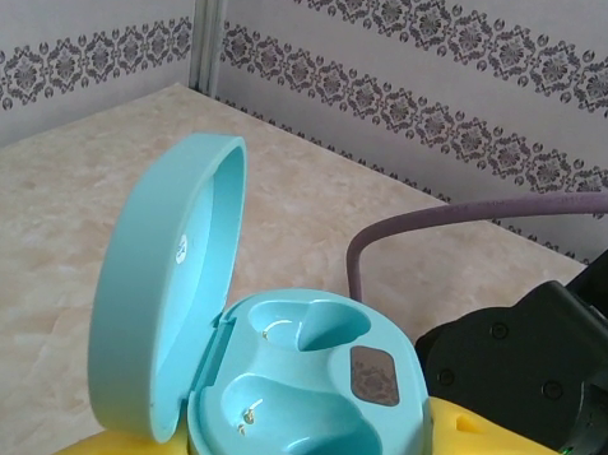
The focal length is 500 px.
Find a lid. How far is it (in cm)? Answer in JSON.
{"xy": [167, 268], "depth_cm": 5.8}
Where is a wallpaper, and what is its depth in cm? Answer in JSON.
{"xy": [35, 35], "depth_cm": 59.2}
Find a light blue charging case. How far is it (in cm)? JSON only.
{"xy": [297, 385], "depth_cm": 8.3}
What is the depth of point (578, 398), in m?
0.16
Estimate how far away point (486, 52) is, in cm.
68.5
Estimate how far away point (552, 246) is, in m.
0.77
